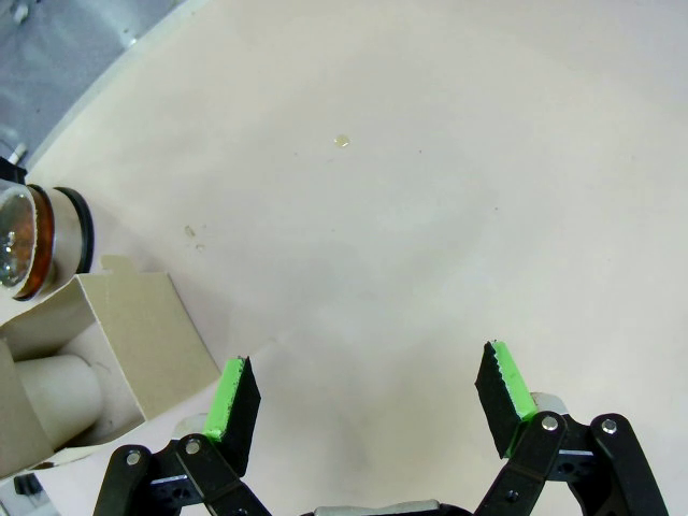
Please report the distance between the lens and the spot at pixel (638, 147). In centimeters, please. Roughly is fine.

21

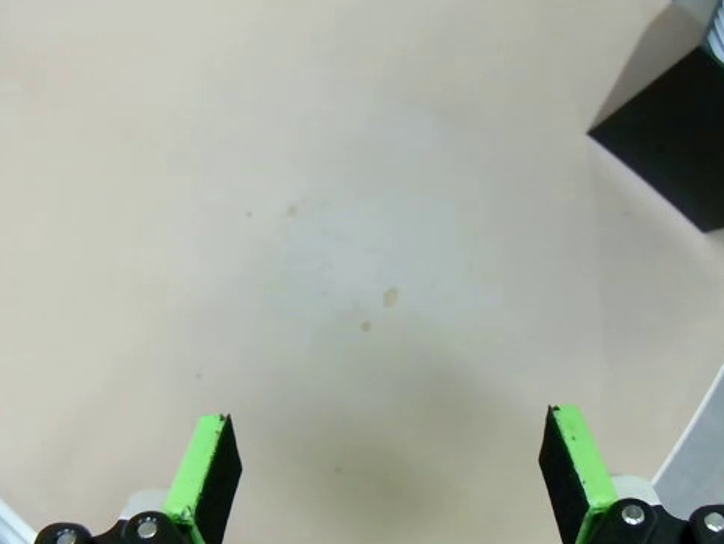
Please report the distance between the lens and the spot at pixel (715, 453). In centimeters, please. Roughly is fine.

99

